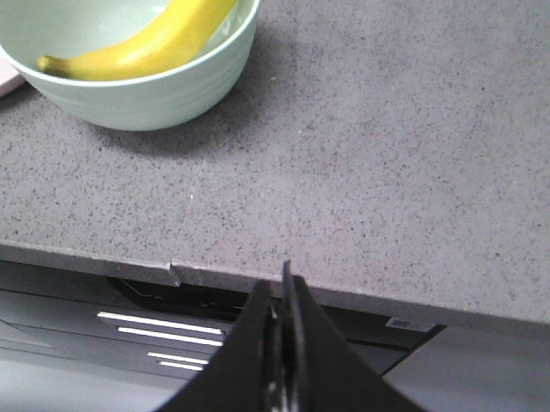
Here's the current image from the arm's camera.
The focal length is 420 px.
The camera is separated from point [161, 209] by 326 mm.
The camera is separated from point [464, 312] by 285 mm.
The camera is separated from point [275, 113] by 377 mm.
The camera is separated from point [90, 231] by 316 mm.
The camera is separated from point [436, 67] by 408 mm.
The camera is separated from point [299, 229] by 316 mm.
